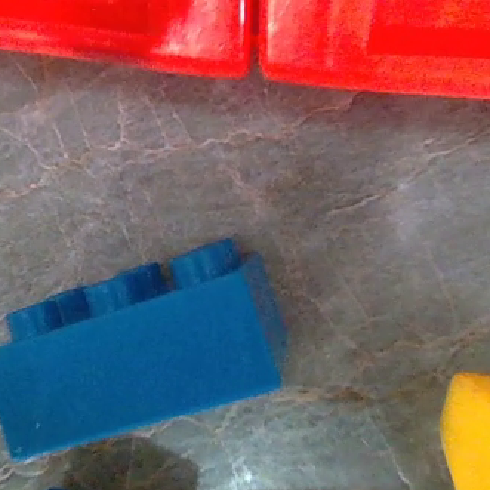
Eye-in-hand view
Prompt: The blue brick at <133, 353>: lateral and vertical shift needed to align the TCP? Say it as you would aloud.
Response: one centimetre to the left, then one centimetre up

